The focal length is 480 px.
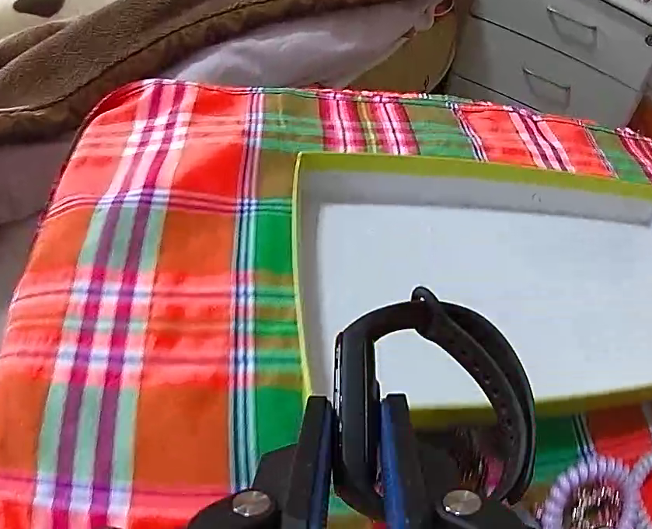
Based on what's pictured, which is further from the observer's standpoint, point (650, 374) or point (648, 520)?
point (650, 374)

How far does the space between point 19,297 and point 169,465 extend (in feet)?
0.415

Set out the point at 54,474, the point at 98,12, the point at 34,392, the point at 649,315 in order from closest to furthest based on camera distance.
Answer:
the point at 54,474 < the point at 34,392 < the point at 649,315 < the point at 98,12

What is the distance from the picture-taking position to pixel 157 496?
0.529 feet

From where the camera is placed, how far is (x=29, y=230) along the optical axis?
1.208 ft

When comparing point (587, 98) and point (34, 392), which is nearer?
point (34, 392)

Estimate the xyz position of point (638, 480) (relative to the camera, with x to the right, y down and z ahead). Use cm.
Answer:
(14.4, 9.9, 17.0)

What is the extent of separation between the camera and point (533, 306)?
243mm

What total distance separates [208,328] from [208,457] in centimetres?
6.1

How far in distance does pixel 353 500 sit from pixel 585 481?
0.385 feet

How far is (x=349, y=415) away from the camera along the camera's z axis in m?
0.114

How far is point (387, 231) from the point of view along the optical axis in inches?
10.55

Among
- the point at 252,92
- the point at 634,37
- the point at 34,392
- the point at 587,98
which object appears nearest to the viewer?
the point at 34,392

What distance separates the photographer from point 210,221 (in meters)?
0.258

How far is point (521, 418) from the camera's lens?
0.118 metres

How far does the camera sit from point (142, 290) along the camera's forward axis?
22.3cm

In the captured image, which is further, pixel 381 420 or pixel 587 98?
pixel 587 98

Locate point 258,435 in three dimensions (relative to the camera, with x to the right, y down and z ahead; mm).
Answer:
(-28, 69, 185)

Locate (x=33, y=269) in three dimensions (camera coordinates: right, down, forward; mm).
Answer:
(-158, 1, 224)

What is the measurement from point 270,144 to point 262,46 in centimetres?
24.3

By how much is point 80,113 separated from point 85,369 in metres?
0.270

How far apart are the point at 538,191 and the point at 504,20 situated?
68.5cm

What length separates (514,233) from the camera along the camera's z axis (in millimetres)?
280
